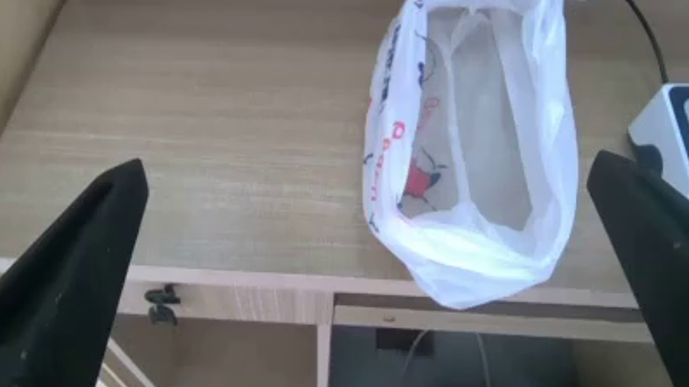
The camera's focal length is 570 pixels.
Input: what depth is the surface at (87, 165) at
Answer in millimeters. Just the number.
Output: 503
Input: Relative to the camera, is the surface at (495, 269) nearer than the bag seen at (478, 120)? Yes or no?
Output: yes
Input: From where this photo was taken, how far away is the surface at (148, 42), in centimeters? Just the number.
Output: 59.6
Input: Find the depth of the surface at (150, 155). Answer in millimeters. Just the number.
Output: 514
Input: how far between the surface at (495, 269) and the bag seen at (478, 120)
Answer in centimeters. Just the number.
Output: 20.2
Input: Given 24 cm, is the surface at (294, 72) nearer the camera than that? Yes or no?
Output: no
